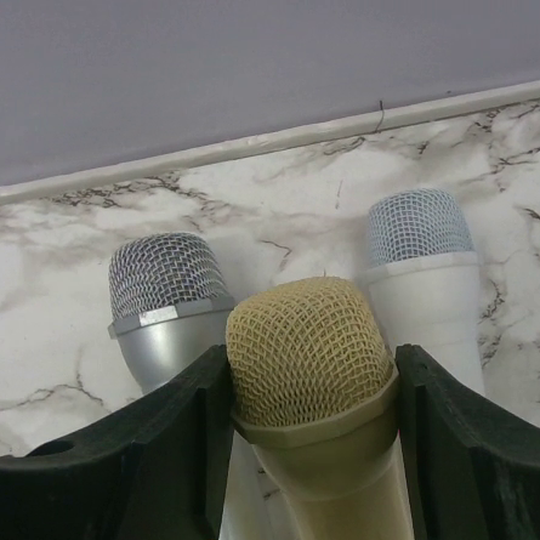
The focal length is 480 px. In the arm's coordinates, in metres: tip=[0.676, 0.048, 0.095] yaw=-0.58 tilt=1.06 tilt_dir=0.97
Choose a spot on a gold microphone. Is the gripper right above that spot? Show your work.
Gold microphone: at (311, 364)
Going straight down, the gripper lands at: (318, 356)
Error right in the image ≈ -0.001 m
Error up in the image ≈ -0.003 m
Image right, in the arm's axes = (cos(yaw), sin(yaw)) = (cos(-0.58), sin(-0.58)) = (0.836, -0.548)
Image up, in the arm's axes = (-sin(yaw), cos(yaw)) = (0.548, 0.836)
Move = error right · image right + error up · image up = -0.001 · (0.836, -0.548) + (-0.003) · (0.548, 0.836) = (-0.002, -0.002) m
New position = tip + move = (0.676, 0.048) + (-0.002, -0.002) = (0.674, 0.046) m
Length of the move = √((-0.002)² + (-0.002)²) = 0.003 m
Lined up (within 0.02 m)? 0.003 < 0.02, so yes
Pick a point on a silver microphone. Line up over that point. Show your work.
Silver microphone: at (165, 303)
Going straight down, the gripper lands at: (318, 356)
Error right in the image ≈ -0.055 m
Error up in the image ≈ 0.020 m
Image right, in the arm's axes = (cos(yaw), sin(yaw)) = (cos(-0.58), sin(-0.58)) = (0.836, -0.548)
Image up, in the arm's axes = (-sin(yaw), cos(yaw)) = (0.548, 0.836)
Move = error right · image right + error up · image up = -0.055 · (0.836, -0.548) + 0.020 · (0.548, 0.836) = (-0.035, 0.047) m
New position = tip + move = (0.676, 0.048) + (-0.035, 0.047) = (0.641, 0.095) m
Length of the move = √((-0.035)² + 0.047²) = 0.059 m
Lined up before the move (within 0.02 m)? 0.059 ≥ 0.02, so no
